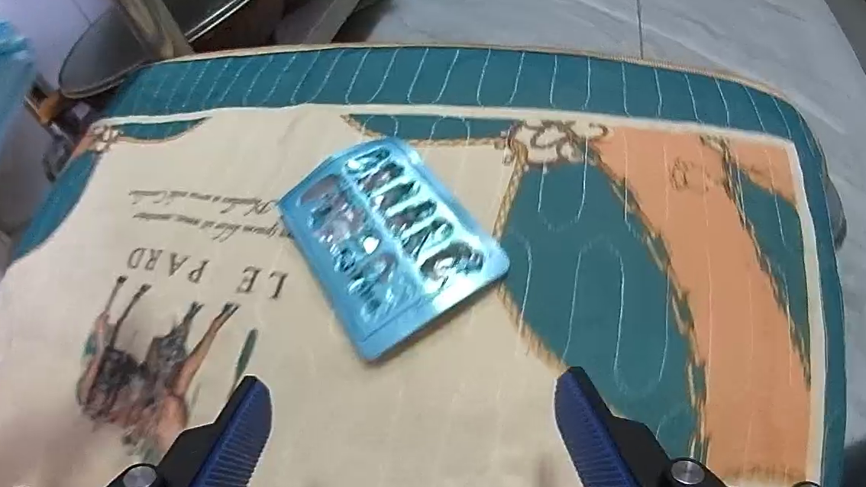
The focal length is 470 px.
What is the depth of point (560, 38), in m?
0.593
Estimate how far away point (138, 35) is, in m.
0.303
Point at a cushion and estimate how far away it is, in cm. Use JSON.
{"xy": [415, 482], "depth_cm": 15.2}
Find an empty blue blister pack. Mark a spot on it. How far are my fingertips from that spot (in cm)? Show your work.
Where the fingertips would meet: pixel (420, 390), depth ≈ 12.9 cm
Empty blue blister pack: pixel (396, 245), depth ≈ 19.0 cm
Ahead = object depth - fingertip depth = 19.0 - 12.9 = 6.1 cm
Right of the fingertips ≈ -0.9 cm
Down from the fingertips ≈ -4.3 cm
Distance = √(ahead² + right² + down²) = √(6.1² + (-0.9)² + (-4.3)²) = 7.5 cm
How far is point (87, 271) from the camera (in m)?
0.235
